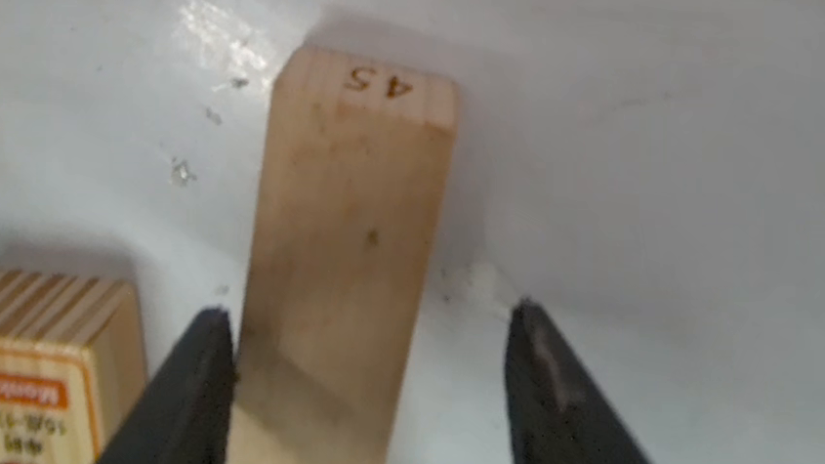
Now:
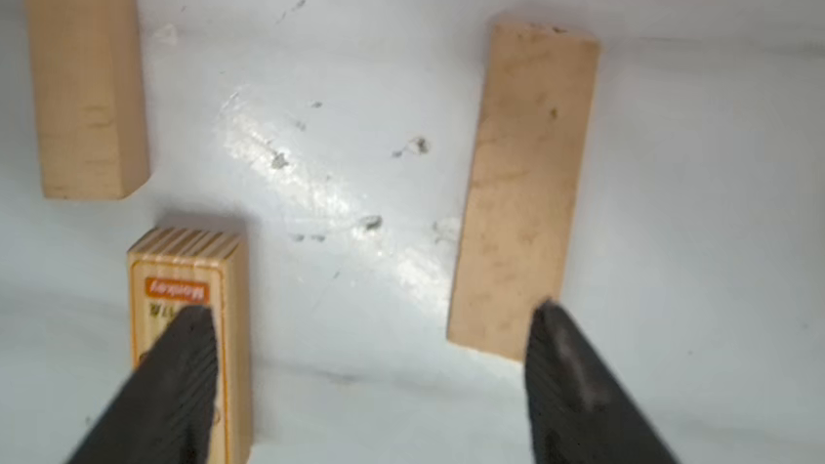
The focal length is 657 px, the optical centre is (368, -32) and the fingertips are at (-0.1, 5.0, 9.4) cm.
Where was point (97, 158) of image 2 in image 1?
out of view
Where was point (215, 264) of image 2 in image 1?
[72, 350]
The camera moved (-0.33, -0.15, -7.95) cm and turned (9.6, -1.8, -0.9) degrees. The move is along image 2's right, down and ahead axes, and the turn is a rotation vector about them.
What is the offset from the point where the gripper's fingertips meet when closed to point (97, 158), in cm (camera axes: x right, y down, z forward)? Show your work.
Same point in image 1: out of view, so can't triangulate
Depth ≈ 17.6 cm
Right of the camera ≈ -7.3 cm
Down from the camera ≈ 4.8 cm
Offset = (right, down, depth) − fingertips = (-7.3, 4.8, 17.6) − (-0.1, 5.0, 9.4) = (-7.2, -0.2, 8.2) cm
Would closing now pinch that exact spot? no
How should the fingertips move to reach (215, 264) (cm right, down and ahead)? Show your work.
Same point in image 1: (72, 350)
Lens distortion: small
With the camera's turn undone = (72, 350) rotated by (-9.6, 1.8, 0.9) degrees = (55, 502)
Parallax in y = 502 − 264 = 238 px
Pixels from centre = 502 − (-32) = 534 px
Depth = (focal length × move down − pixels from centre × move ahead) / parallax = (657 × (-0.15) − 534 × (-7.95)) / 238 = (-98.55 − (-4245.3)) / 238 = 4146.75 / 238 = 17.4 cm
Right of the camera ≈ -4.1 cm
Down from the camera ≈ 7.3 cm
Offset = (right, down, depth) − fingertips = (-4.1, 7.3, 17.4) − (-0.1, 5.0, 9.4) = (-4.0, 2.3, 8.0) cm
Would closing now pinch that exact spot? no
